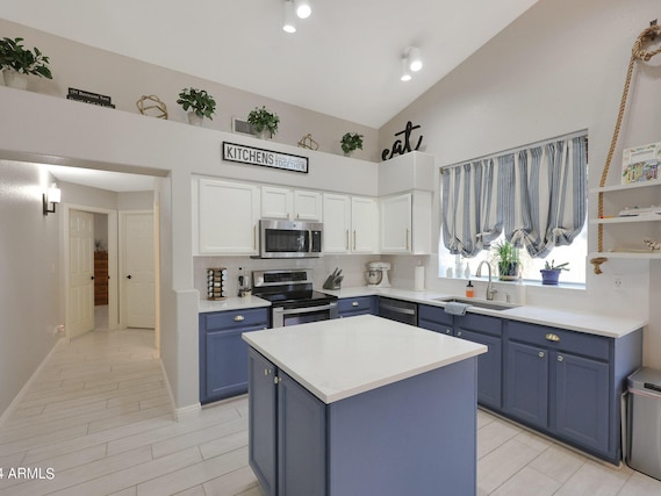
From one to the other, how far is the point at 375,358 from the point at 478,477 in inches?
51.9

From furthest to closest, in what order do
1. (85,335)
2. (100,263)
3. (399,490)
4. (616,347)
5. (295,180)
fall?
(100,263), (85,335), (295,180), (616,347), (399,490)

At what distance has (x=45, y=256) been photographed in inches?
169

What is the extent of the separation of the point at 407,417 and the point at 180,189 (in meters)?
2.66

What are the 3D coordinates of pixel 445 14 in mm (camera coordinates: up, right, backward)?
(2191, 1083, -3069)

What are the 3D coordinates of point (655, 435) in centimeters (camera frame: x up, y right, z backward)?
(-119, 206, -202)

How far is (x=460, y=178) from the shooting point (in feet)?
12.4

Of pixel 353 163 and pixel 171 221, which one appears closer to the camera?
pixel 171 221

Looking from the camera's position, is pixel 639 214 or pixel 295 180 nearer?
pixel 639 214

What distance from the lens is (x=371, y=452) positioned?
1.39 metres

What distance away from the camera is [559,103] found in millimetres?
2885

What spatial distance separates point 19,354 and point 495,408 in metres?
4.44

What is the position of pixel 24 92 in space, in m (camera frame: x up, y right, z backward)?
(1.13, -2.22, -2.50)

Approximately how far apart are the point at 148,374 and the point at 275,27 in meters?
3.91

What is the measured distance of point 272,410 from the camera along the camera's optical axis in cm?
172

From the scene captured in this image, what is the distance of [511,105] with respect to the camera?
3252 millimetres

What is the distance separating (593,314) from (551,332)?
0.59 metres

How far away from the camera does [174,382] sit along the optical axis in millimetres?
3043

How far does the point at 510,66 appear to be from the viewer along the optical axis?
3262 millimetres

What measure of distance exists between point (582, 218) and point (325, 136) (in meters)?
3.05

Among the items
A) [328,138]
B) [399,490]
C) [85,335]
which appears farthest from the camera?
[85,335]

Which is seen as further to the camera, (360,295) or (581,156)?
(360,295)

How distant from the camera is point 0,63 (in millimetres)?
2467
